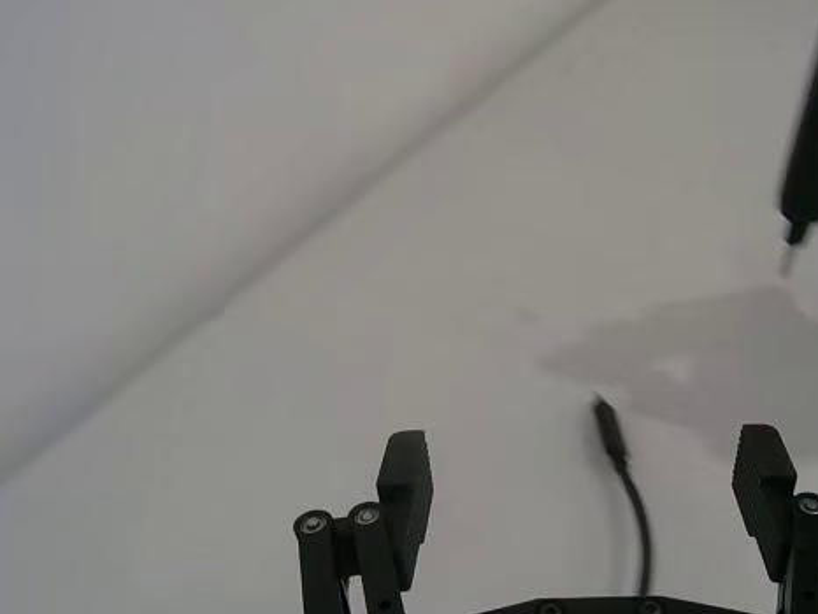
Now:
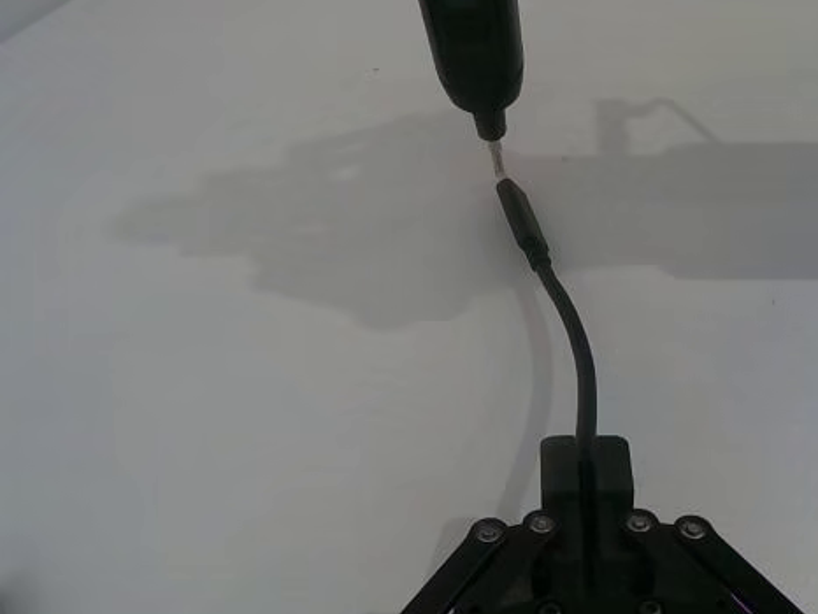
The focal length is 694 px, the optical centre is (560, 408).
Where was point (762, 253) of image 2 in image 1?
hidden
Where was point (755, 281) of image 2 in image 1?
hidden
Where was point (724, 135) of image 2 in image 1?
[730, 358]
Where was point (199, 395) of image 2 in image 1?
hidden
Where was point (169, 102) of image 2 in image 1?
[299, 366]
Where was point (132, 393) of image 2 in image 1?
[282, 604]
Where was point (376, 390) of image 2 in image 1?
[472, 589]
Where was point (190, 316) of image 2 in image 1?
hidden
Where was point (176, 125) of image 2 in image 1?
[305, 384]
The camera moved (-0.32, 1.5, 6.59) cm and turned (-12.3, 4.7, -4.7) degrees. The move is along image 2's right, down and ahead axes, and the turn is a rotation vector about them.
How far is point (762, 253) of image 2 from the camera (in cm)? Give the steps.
In image 1: hidden, so can't triangulate
Depth by eye ≈ 24.4 cm
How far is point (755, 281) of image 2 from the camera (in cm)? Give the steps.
In image 1: hidden, so can't triangulate
Depth by eye ≈ 23.9 cm
